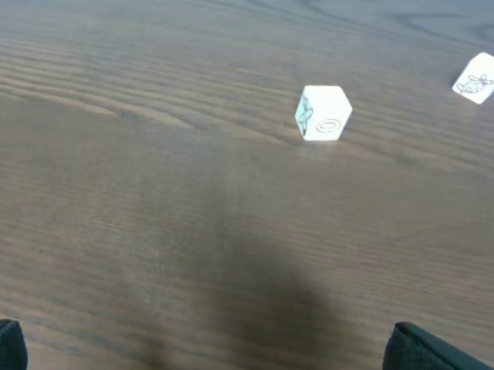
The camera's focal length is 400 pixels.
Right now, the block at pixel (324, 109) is 24 cm from the gripper tips.
